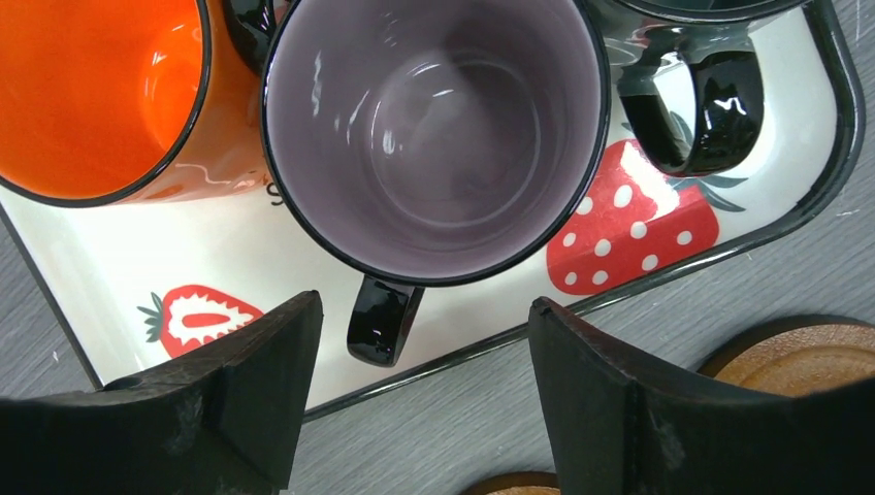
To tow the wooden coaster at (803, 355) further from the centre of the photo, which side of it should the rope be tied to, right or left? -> Right
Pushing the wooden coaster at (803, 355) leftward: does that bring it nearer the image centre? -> Yes
